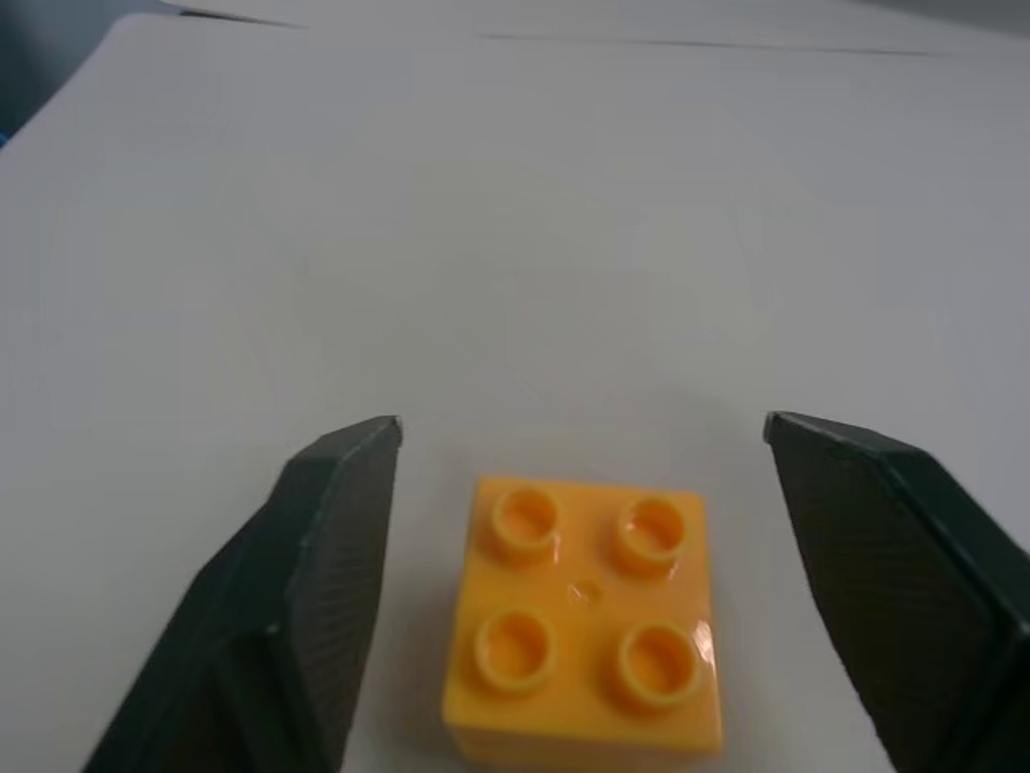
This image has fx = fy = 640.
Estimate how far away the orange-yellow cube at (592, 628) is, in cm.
8.2
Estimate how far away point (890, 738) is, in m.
0.068
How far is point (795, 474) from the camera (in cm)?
8.6
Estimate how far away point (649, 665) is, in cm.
7.9
